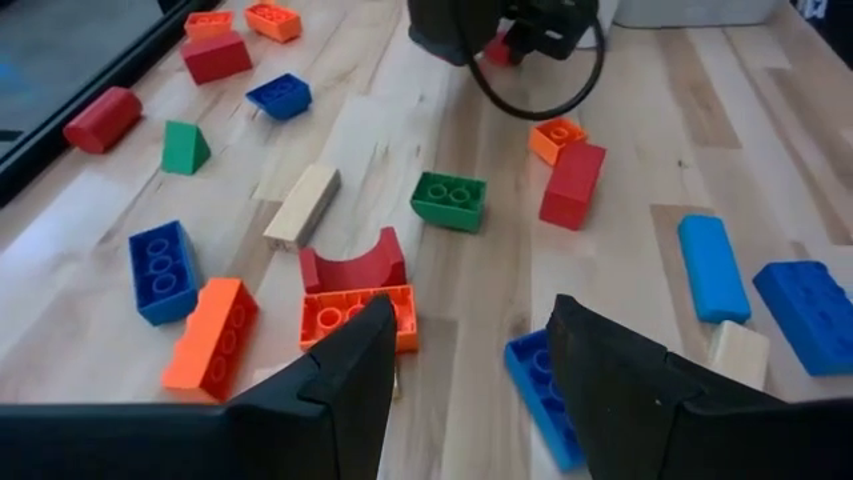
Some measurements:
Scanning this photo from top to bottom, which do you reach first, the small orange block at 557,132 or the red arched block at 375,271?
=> the small orange block
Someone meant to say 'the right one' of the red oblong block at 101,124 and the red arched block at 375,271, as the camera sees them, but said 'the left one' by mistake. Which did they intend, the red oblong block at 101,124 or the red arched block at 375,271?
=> the red arched block
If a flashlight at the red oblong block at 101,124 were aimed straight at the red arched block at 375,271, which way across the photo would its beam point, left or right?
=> right
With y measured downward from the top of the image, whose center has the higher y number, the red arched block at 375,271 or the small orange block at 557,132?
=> the red arched block
